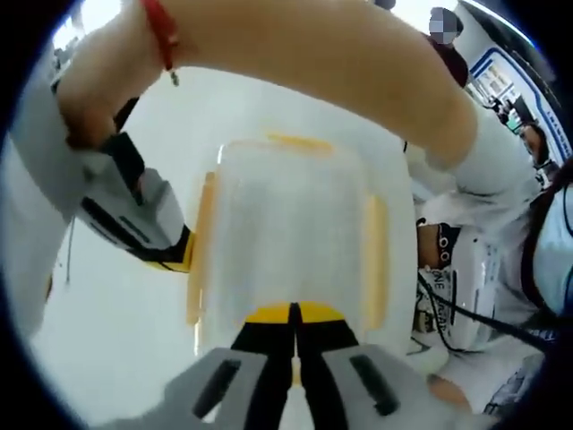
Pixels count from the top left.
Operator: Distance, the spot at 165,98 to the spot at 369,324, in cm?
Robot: about 47.8 cm
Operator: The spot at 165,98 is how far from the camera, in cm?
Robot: about 23.3 cm
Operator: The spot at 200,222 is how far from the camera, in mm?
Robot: about 198 mm
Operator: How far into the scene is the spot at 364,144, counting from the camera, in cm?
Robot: about 27.3 cm
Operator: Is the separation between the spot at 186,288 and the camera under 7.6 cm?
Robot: nope
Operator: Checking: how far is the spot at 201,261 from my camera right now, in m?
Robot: about 0.187 m
